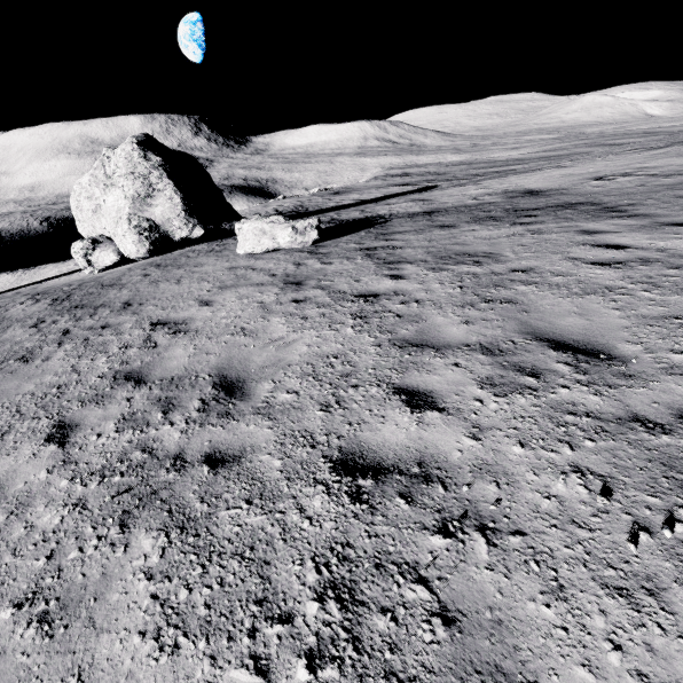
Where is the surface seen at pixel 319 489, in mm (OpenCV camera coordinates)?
(-178, 1182, 2958)

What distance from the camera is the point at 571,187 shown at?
1365 cm

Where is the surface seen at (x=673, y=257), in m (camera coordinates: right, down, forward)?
(5.47, -1.39, 5.90)

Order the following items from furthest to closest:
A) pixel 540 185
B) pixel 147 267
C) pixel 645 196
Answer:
1. pixel 540 185
2. pixel 147 267
3. pixel 645 196

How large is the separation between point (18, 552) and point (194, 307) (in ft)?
18.2

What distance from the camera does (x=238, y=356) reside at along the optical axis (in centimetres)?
538

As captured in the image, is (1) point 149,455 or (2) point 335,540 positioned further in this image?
(1) point 149,455

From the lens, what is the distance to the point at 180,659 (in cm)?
208

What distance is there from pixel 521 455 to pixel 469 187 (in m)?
22.8

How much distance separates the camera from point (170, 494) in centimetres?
320

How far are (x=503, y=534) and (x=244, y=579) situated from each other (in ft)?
5.57

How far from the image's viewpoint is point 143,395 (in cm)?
482

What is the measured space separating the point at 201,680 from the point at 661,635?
234 cm

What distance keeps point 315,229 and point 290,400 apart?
30.6 ft

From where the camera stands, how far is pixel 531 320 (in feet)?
15.8

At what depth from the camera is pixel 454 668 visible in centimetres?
183

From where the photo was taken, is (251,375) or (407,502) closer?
(407,502)

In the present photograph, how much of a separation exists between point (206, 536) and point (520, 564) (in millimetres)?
2139

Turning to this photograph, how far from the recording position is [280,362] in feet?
16.4

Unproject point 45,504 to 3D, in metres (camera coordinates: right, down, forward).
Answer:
(-2.63, 1.45, 3.35)

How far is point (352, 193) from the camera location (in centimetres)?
4608

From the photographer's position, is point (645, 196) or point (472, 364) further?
point (645, 196)

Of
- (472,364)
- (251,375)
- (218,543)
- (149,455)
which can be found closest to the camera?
(218,543)
